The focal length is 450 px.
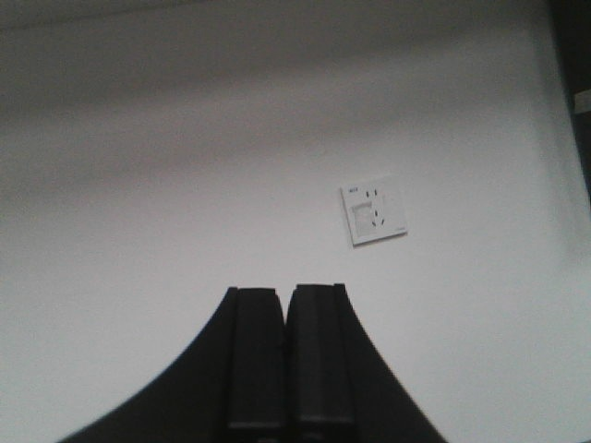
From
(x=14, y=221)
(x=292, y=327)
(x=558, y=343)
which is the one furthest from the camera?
(x=558, y=343)

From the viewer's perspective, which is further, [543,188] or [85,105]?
[543,188]

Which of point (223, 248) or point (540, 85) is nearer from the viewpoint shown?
point (223, 248)

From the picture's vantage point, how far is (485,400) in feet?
2.243

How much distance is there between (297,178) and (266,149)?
0.064 meters

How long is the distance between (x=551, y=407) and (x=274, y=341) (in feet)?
2.576

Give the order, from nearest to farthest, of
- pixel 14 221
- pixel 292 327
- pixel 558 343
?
pixel 292 327
pixel 14 221
pixel 558 343

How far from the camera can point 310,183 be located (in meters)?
0.677

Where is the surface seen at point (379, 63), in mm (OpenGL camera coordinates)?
(148, 213, -701)

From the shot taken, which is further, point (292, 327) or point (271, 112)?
point (271, 112)

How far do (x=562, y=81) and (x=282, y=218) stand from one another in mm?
506

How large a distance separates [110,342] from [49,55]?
0.412 meters

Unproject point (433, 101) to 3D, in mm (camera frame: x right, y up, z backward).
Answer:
(232, 155, -708)

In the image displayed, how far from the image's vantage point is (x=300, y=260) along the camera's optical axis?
66.9cm

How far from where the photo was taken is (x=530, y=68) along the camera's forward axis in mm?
731

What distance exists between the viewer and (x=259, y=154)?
2.203 ft

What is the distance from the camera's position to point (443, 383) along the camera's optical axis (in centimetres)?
67.8

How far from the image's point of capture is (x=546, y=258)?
0.712 metres

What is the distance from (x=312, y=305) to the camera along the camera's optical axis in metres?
0.098

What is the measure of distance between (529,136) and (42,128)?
0.729 m

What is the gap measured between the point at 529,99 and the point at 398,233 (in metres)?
0.306

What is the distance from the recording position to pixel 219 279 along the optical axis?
0.655 metres

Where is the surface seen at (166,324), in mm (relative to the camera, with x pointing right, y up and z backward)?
(-164, -172, -642)
